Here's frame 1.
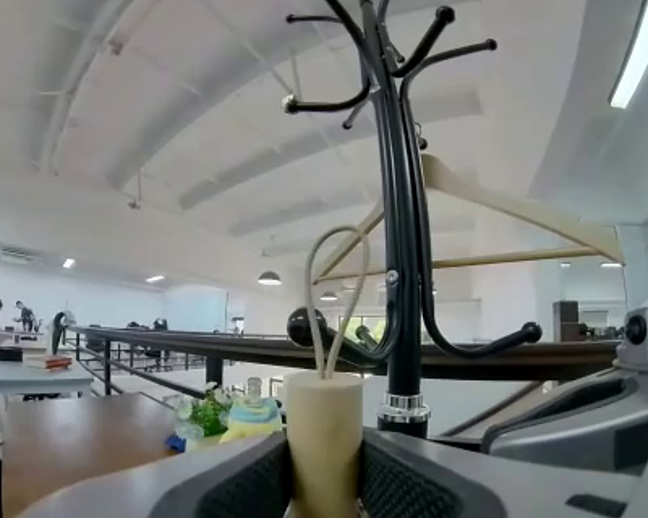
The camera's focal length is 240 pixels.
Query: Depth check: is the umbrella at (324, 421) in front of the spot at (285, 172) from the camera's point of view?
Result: yes
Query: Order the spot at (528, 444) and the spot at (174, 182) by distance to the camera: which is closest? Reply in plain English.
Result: The spot at (528, 444) is closer.
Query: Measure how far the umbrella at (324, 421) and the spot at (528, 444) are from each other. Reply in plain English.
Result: It comes to 0.3ft.
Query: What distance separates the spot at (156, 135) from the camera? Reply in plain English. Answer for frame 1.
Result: 8.9ft or so.
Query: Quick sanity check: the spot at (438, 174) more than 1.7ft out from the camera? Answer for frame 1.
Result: no
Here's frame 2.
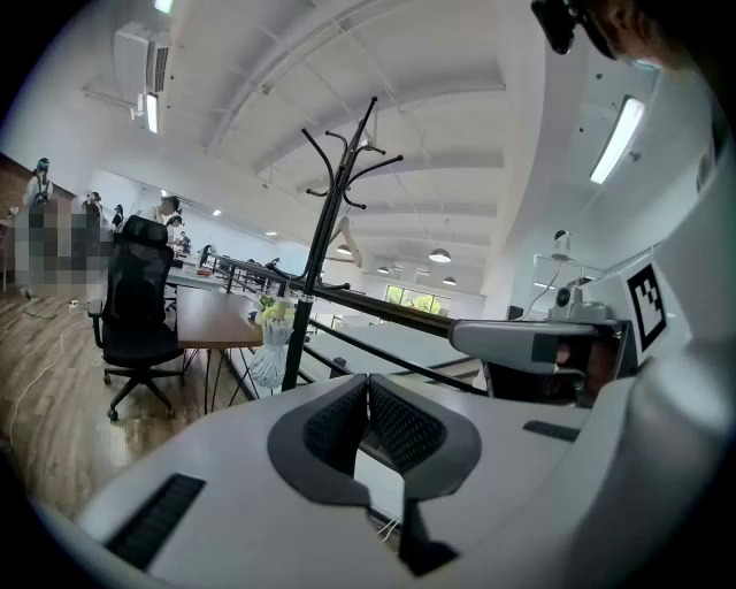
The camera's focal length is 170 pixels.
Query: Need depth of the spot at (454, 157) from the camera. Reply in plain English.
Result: 7.4ft or so.
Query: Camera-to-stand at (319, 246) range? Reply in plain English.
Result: Close to 1.7ft.
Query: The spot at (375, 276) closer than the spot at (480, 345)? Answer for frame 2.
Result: no
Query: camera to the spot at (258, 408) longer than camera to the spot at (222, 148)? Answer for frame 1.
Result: no
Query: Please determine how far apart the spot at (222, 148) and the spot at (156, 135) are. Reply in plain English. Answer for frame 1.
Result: Roughly 2.9ft.
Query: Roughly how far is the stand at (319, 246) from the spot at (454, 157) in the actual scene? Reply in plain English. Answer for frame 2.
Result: Best guess: 10.3ft.
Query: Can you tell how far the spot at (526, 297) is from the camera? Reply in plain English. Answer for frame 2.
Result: 7.2ft.
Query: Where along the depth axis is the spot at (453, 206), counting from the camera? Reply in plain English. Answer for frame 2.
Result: About 11.4ft.
